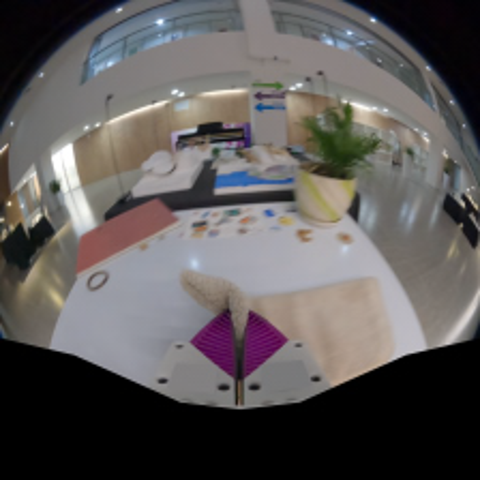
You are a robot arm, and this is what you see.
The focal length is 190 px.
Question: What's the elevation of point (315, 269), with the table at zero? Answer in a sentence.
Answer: Its height is 0.0 inches.

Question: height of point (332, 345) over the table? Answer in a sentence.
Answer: Its height is 1.1 inches.

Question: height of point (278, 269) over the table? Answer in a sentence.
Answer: It's 0.0 inches up.

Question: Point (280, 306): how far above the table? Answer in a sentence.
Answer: Its height is 1.0 inches.

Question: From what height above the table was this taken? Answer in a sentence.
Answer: The camera is at 11.0 inches.

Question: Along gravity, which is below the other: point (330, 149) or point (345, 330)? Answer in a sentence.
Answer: Point (345, 330) is lower.

